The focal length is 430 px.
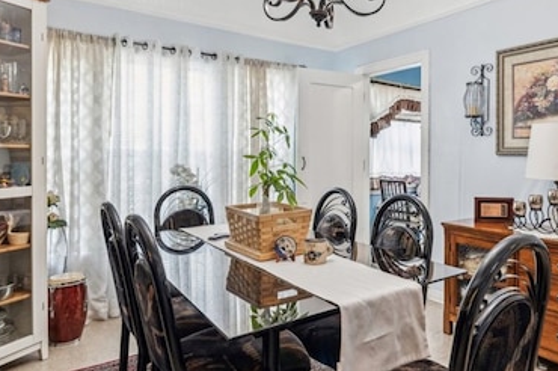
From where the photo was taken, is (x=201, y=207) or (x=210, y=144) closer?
(x=201, y=207)

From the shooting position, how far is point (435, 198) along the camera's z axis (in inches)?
137

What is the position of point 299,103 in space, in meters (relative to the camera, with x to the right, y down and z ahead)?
(0.20, -0.76, 3.96)

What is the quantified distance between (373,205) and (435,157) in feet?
10.0

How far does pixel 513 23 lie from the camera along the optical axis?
2.83 meters

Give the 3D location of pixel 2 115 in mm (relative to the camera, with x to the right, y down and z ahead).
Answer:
(-1565, -410, 2634)

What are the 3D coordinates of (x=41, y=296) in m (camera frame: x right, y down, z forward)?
(-1.38, 0.64, 2.74)

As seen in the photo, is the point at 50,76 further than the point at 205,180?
No

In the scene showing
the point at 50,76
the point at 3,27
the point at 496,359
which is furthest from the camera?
the point at 50,76

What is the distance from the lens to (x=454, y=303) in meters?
2.80

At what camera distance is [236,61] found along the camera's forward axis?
387 centimetres

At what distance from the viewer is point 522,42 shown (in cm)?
279

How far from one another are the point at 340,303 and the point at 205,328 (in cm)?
77

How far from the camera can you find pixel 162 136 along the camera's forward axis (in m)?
3.60

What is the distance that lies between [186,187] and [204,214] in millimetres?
261

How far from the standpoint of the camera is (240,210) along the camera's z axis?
197cm

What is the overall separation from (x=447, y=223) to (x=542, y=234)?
583 millimetres

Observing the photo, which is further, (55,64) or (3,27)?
(55,64)

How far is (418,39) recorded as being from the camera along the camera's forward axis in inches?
141

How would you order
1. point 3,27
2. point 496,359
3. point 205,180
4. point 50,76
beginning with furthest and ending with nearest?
point 205,180 > point 50,76 > point 3,27 > point 496,359

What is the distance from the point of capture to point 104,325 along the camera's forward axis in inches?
131

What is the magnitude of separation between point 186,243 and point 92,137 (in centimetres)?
145

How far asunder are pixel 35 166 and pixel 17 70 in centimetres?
57
